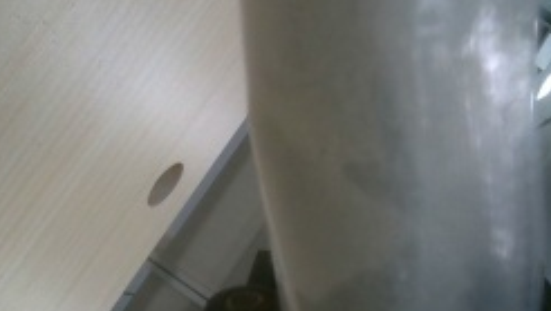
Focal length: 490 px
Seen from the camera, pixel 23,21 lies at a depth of 8 in.
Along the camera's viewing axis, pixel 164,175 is 16 in out.
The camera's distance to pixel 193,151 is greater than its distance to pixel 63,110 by 7 in.
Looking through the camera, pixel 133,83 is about 12 in away.
